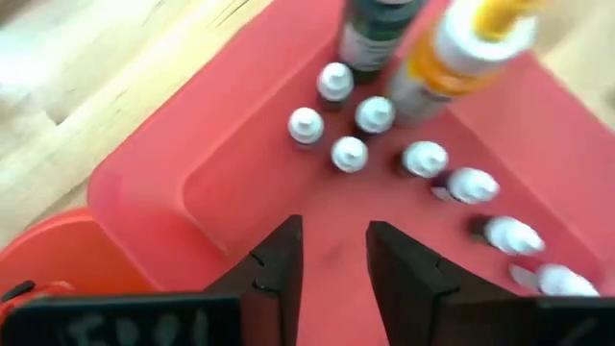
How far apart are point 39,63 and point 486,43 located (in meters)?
0.262

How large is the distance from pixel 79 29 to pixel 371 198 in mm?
224

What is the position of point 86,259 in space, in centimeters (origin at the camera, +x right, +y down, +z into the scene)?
(-12.2, 4.5, 16.8)

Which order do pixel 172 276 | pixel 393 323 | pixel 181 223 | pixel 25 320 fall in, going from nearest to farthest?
1. pixel 25 320
2. pixel 393 323
3. pixel 172 276
4. pixel 181 223

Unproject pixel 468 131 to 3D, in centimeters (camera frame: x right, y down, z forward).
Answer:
(10.2, -2.9, 19.9)

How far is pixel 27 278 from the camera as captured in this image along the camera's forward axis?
16.7cm

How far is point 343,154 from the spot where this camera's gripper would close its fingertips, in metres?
0.056

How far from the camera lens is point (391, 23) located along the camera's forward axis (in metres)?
0.128

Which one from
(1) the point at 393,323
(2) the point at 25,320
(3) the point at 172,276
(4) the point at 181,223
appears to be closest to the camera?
(2) the point at 25,320

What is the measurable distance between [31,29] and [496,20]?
27.3cm

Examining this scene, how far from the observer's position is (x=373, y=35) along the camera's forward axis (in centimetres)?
13.8

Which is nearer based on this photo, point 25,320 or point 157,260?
point 25,320

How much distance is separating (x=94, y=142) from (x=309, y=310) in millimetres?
177

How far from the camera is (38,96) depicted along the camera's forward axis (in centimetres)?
20.5

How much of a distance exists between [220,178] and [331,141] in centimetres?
7.4

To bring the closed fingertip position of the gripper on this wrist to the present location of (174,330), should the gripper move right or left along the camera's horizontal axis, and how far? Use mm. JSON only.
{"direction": "left", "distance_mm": 26}

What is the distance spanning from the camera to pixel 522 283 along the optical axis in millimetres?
186

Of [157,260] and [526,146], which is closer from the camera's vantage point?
[157,260]

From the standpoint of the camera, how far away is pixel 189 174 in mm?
199

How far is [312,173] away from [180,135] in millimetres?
88

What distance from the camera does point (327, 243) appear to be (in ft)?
0.643

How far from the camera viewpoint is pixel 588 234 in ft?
0.640

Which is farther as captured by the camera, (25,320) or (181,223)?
(181,223)

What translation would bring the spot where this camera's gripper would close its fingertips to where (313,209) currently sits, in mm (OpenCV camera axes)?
(-8, 2, 87)

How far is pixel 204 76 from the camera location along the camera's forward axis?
201 millimetres

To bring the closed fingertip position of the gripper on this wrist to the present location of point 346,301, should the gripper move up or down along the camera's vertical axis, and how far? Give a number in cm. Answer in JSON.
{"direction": "down", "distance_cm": 5.9}

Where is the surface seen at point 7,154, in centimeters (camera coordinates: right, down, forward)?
(-19.9, -1.5, 20.3)
